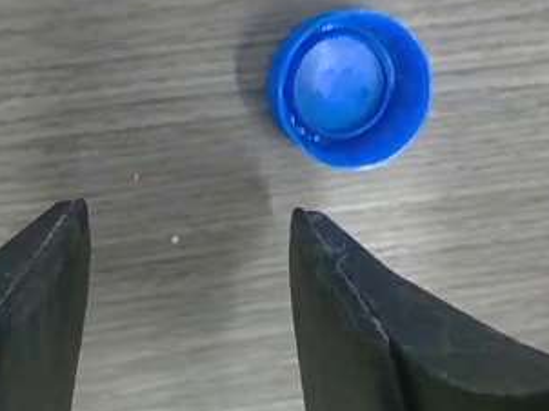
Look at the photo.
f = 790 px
Input: Estimate the blue cap's real width, not how big it looks in the image.
Output: approximately 3.2 cm
Input: From this vantage point, how far off is the blue cap?
Output: approximately 15.7 cm
